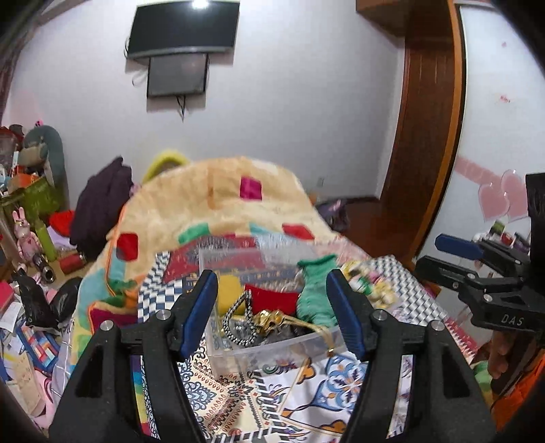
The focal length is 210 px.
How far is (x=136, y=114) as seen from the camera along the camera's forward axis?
1063 mm

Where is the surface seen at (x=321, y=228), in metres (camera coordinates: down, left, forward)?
(0.028, -0.171, 0.723)

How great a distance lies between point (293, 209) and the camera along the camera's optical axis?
0.775m

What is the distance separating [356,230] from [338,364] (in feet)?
5.442

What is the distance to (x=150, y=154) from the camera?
49.12 inches

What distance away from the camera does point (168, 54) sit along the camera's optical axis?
2.905 feet

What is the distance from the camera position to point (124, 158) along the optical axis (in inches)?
46.18

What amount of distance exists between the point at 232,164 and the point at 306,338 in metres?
0.702

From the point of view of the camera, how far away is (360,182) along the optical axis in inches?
83.08

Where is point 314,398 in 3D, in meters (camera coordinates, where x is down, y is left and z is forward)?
(0.211, -0.049, 0.177)

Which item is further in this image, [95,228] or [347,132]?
[347,132]

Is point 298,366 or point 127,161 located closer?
point 298,366

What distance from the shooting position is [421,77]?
131.4 cm

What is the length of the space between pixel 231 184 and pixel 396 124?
206.0 centimetres

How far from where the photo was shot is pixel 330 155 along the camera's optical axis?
180.0 cm

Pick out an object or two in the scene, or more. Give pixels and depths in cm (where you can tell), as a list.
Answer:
- clear plastic box (272,351)
- folded beige plush blanket (218,204): 68.2 cm
- red cloth (272,298): 25.1 cm
- floral scrunchie (366,283): 23.8 cm
- black-and-white cord (238,317)
- patterned bedsheet (334,385): 19.3 cm

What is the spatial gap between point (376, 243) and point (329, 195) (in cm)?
69.5

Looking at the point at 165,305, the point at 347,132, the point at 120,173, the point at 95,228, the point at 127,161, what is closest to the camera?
the point at 165,305
